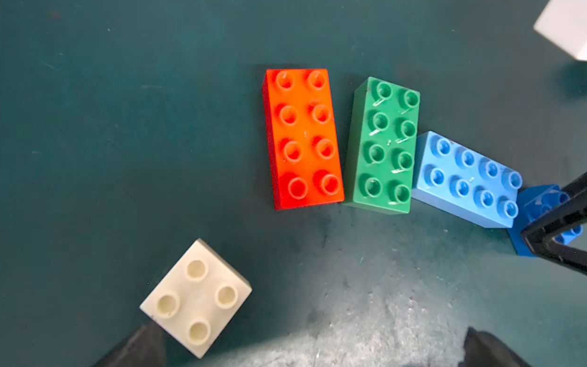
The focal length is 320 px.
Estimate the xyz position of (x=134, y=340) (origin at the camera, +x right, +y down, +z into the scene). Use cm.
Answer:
(-4.2, 3.9, 8.9)

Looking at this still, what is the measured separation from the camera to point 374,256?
0.169 meters

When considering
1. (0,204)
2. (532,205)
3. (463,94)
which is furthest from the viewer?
(463,94)

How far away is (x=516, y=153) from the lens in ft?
0.644

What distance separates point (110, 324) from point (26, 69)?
0.112 m

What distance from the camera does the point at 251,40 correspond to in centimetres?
17.1

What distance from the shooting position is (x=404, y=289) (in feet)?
0.557

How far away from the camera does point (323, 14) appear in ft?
0.595

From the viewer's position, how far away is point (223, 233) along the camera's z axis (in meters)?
0.156

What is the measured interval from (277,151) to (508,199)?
13.1 centimetres

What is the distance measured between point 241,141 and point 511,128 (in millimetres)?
174

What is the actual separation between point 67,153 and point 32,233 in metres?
0.034

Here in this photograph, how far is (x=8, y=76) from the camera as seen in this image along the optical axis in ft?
0.480

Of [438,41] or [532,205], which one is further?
[438,41]

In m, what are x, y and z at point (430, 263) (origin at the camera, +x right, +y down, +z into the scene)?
(0.078, 0.042, 0.175)

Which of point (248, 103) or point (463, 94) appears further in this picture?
point (463, 94)

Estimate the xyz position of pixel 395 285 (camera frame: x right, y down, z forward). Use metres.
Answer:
(0.056, 0.051, 0.169)

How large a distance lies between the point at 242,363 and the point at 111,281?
0.068 m

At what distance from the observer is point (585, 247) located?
198 millimetres

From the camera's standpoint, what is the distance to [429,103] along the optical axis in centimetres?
18.8

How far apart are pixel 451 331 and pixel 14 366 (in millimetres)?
201

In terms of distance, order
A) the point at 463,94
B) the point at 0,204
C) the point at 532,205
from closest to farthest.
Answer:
the point at 0,204 → the point at 532,205 → the point at 463,94
